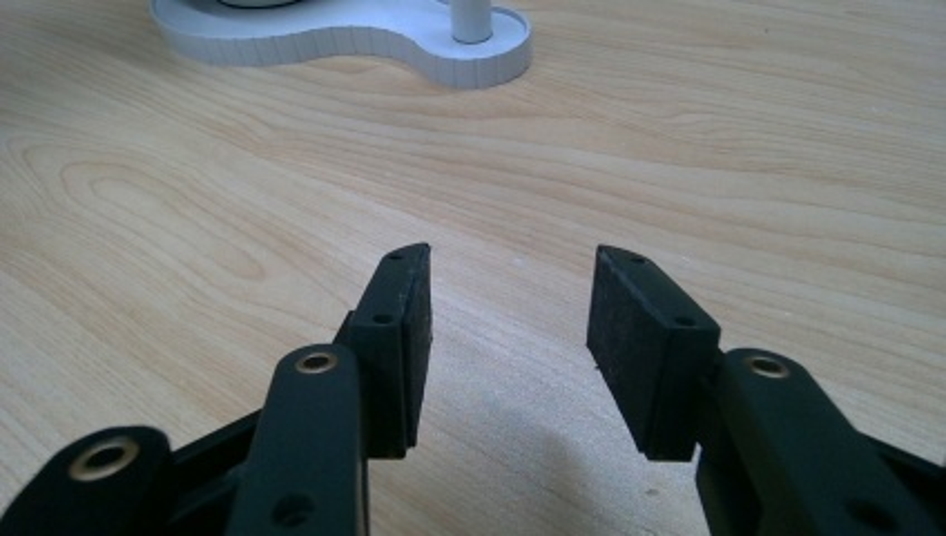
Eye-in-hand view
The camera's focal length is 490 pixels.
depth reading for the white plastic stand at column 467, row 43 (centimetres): 23
